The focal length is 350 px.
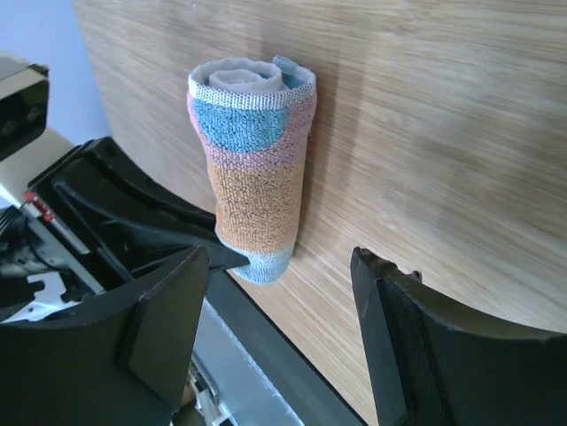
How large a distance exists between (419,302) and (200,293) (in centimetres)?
8.3

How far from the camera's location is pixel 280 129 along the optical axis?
158mm

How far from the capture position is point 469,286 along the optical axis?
0.148 metres

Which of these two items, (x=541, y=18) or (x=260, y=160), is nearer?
(x=541, y=18)

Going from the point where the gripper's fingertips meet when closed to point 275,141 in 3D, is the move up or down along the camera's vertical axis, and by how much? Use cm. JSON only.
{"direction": "up", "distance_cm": 5.1}

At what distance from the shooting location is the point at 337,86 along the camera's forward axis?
0.539 feet

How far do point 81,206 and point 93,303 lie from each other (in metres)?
0.141

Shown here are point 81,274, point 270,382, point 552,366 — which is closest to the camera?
point 552,366

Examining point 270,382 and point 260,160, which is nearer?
point 260,160

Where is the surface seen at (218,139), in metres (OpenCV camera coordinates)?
(-0.031, -0.034, 0.162)

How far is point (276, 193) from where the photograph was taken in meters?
0.187

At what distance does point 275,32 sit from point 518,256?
0.155 metres

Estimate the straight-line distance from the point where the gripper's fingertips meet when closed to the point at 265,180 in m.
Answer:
0.045

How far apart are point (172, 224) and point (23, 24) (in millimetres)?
532

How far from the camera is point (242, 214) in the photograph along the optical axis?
194mm

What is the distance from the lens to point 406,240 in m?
0.167

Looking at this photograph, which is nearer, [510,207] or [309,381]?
[510,207]

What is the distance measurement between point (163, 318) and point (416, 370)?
0.067 metres

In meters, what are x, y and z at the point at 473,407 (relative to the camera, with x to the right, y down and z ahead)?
(0.034, 0.035, 0.061)

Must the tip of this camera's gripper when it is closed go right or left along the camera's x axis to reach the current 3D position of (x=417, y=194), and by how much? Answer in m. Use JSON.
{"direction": "right", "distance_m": 0.061}

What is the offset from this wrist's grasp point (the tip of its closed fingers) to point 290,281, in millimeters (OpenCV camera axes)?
(7, 38, 133)

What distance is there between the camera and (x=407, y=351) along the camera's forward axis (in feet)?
0.289

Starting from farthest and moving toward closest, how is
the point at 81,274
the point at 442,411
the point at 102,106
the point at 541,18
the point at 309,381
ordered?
1. the point at 102,106
2. the point at 309,381
3. the point at 81,274
4. the point at 541,18
5. the point at 442,411

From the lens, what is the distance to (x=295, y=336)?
1.034ft

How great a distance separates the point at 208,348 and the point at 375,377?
0.581 m

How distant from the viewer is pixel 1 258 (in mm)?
243

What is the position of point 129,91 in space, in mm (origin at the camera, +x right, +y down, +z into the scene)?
(-197, -153, 438)
